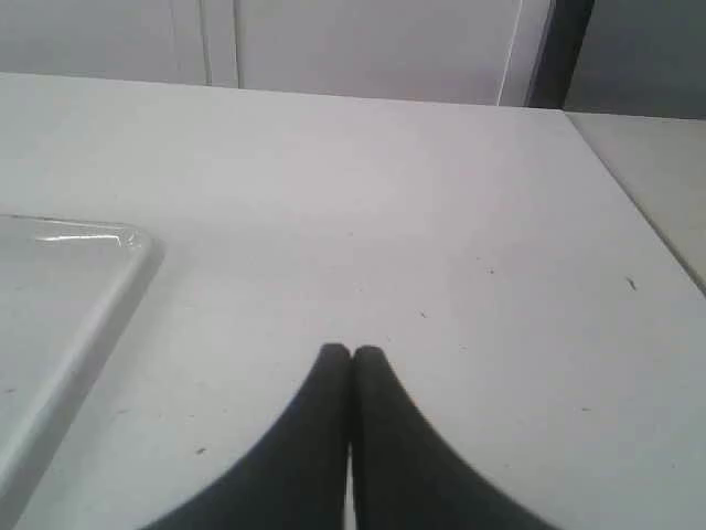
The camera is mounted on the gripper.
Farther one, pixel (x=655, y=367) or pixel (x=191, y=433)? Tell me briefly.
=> My answer is pixel (x=655, y=367).
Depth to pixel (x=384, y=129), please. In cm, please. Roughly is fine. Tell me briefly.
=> 62 centimeters.
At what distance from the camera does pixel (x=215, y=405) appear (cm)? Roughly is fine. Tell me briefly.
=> About 30 centimeters from the camera.
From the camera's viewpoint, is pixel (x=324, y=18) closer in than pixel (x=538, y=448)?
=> no
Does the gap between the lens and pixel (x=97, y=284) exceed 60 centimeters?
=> no
